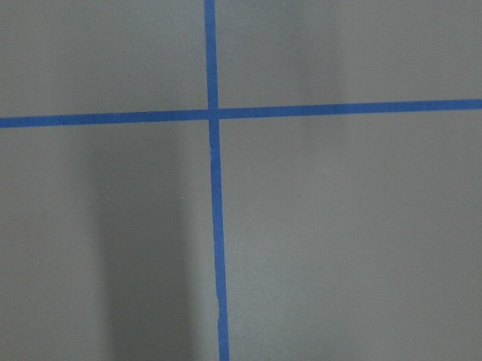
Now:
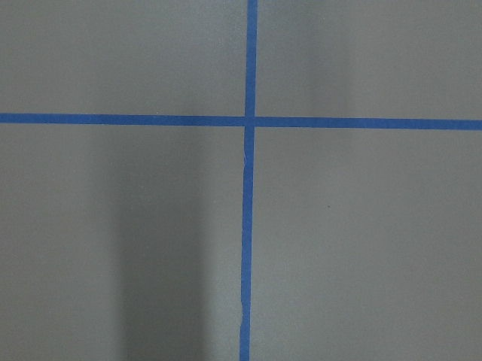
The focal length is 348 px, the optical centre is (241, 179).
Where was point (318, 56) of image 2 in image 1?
[280, 43]
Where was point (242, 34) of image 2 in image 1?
[200, 24]
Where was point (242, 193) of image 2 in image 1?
[211, 187]
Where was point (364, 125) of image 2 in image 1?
[330, 110]
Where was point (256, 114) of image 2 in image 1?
[220, 106]
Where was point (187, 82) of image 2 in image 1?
[147, 77]
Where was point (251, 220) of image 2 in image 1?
[221, 214]
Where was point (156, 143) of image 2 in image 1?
[119, 141]
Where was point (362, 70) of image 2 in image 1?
[325, 54]
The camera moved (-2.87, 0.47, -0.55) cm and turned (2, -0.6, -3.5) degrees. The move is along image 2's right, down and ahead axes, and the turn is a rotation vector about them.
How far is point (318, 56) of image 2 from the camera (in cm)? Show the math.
Match in image 1: (280, 43)
Lens distortion: small
With the camera's turn undone = (280, 43) rotated by (-2, 0.6, 3.5) degrees = (291, 59)
Parallax in x = 291 - 318 = -27 px
Pixels from centre = 291 - 241 = 50 px
Depth = (focal length * move right - pixels from centre * move ahead) / parallax = (348 * (-2.87) - 50 * (-0.55)) / (-27) = (-998.76 - (-27.5)) / (-27) = -971.26 / (-27) = 36.0 cm
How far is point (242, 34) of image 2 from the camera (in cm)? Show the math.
Match in image 1: (200, 24)
Lens distortion: small
With the camera's turn undone = (200, 24) rotated by (-2, 0.6, 3.5) degrees = (213, 36)
Parallax in x = 213 - 242 = -29 px
Pixels from centre = 213 - 241 = -28 px
Depth = (focal length * move right - pixels from centre * move ahead) / parallax = (348 * (-2.87) - (-28) * (-0.55)) / (-29) = (-998.76 - 15.4) / (-29) = -1014.16 / (-29) = 35.0 cm
